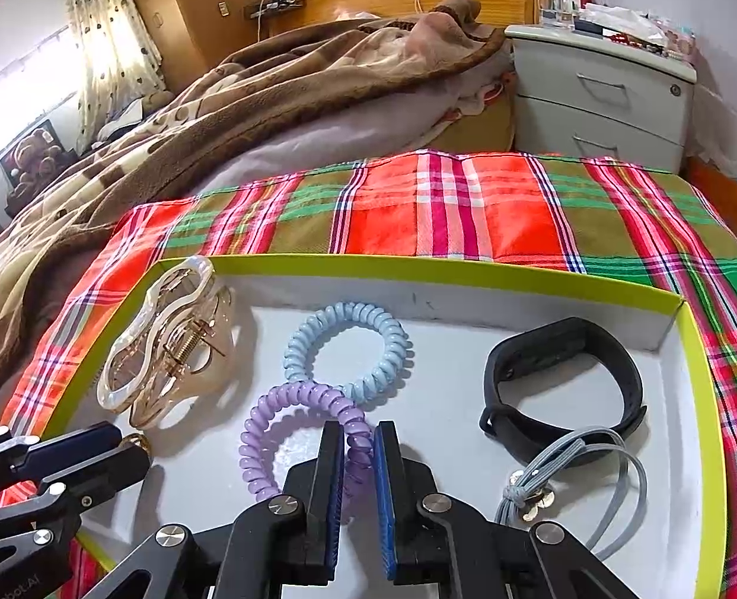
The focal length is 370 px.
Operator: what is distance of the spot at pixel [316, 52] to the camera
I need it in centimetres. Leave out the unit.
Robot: 85.5
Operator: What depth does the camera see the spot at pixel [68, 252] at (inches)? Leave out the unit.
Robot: 14.1
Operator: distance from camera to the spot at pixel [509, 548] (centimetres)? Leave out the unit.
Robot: 5.9
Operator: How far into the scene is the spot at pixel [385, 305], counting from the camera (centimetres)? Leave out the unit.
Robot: 16.5
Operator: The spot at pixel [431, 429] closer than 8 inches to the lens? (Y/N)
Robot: Y.
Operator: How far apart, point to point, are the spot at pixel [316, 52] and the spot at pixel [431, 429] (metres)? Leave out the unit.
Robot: 1.059
